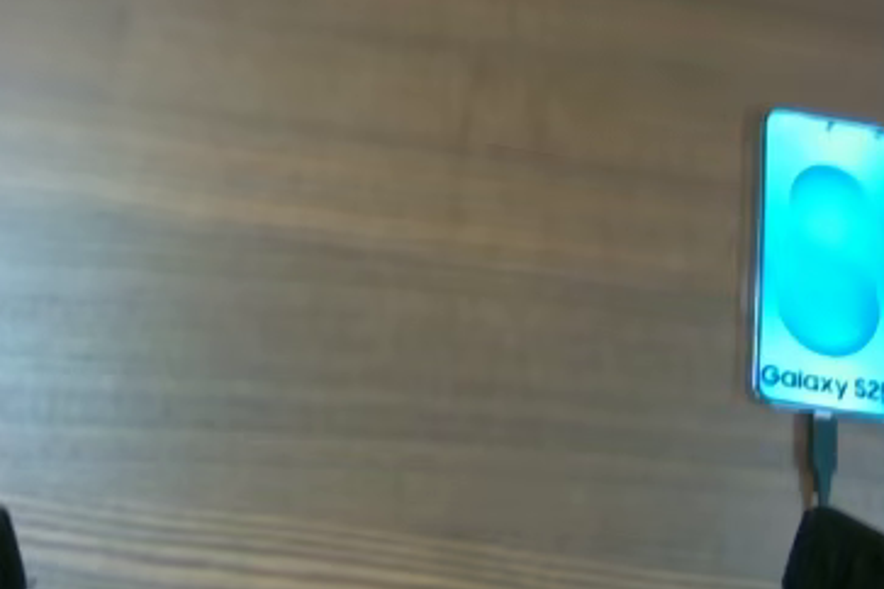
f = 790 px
distance from fingertips to the phone	34 centimeters
